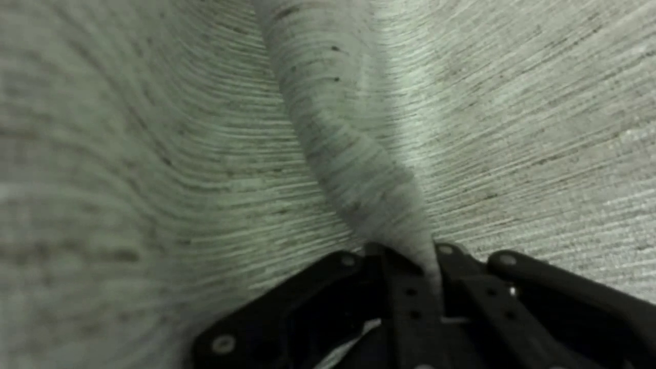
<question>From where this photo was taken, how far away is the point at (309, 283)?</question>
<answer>10.8 cm</answer>
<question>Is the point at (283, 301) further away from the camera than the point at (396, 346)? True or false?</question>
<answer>true</answer>
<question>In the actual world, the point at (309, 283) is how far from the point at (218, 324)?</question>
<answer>2.7 cm</answer>
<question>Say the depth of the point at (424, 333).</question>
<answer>8.1 cm</answer>
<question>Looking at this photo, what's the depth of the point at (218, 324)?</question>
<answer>9.3 cm</answer>
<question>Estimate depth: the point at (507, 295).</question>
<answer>9.6 cm</answer>
